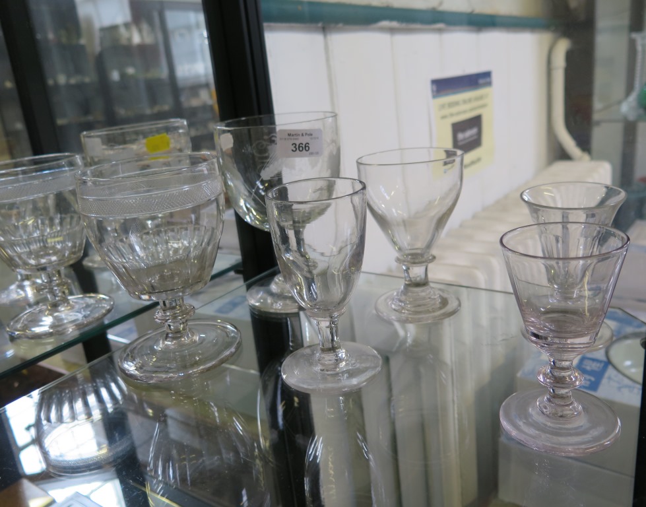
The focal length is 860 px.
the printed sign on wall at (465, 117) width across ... 0.18 m
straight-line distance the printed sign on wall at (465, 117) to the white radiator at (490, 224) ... 0.32 m
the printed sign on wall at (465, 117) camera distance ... 2.53 m
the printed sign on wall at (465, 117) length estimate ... 0.28 m
